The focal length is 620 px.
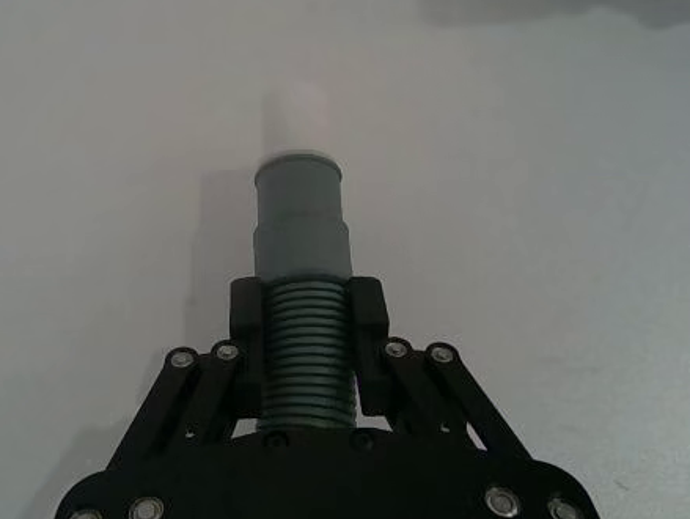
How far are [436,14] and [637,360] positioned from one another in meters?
0.128

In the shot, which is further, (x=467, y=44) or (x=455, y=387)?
(x=467, y=44)

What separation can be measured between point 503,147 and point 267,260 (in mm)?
83

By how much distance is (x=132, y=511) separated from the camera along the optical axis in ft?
0.328

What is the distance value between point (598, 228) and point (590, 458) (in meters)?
0.066

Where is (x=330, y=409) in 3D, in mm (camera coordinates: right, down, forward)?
(-4, 36, 152)

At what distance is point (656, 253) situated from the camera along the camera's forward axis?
0.617 feet

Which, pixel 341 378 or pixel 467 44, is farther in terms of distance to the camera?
pixel 467 44

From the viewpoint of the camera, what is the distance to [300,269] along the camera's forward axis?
162 millimetres

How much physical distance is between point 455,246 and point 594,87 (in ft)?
0.287

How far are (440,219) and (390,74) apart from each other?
2.13 inches

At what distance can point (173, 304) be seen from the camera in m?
0.159

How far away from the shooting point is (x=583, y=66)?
219 mm

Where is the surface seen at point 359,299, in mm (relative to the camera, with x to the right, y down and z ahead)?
(3, 10, 159)

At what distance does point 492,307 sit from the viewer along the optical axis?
0.555ft

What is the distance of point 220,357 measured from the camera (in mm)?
147

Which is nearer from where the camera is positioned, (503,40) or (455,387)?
(455,387)

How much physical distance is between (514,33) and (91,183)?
5.98 inches

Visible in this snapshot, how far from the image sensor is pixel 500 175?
18.9 cm

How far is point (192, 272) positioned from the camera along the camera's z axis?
163 mm

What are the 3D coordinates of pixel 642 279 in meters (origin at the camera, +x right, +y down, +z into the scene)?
(0.083, 0.005, 0.183)
